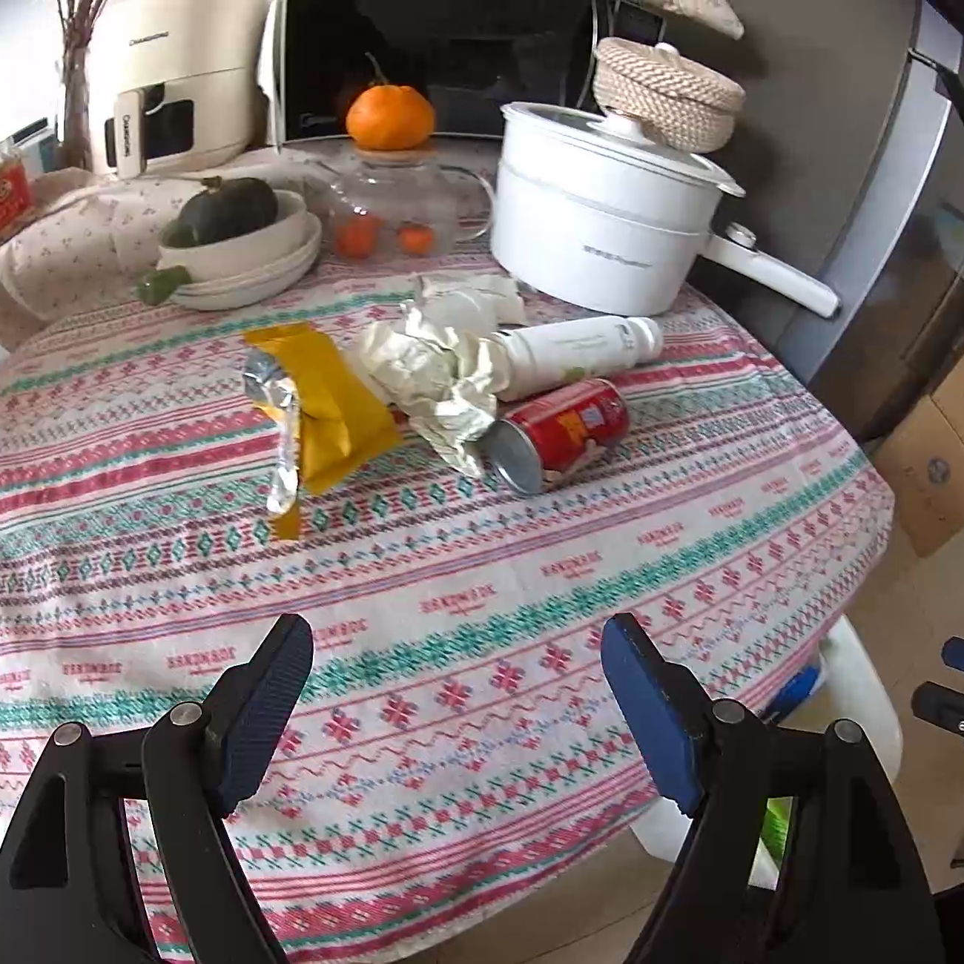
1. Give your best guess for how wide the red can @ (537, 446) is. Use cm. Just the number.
4.9
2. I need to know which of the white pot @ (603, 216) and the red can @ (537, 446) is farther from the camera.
white pot
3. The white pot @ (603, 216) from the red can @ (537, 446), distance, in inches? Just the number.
9.0
